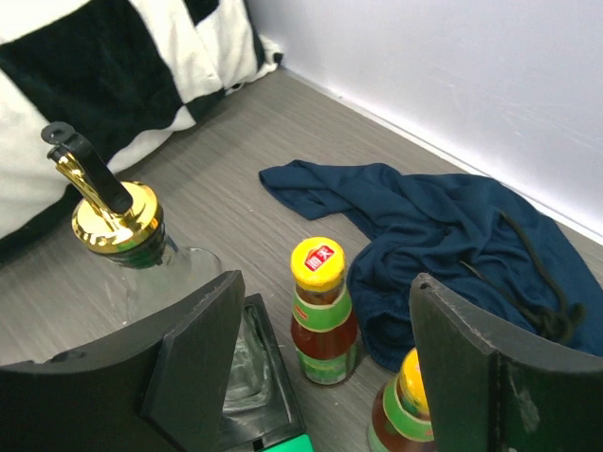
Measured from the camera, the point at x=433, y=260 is 39.0cm away.
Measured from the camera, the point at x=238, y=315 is 15.0cm away.
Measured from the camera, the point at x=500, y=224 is 41.7cm away.
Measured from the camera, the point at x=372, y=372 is 38.4cm away.
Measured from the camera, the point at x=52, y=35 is 40.6cm away.
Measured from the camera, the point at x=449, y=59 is 46.9cm away.
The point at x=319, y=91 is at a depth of 64.3cm.
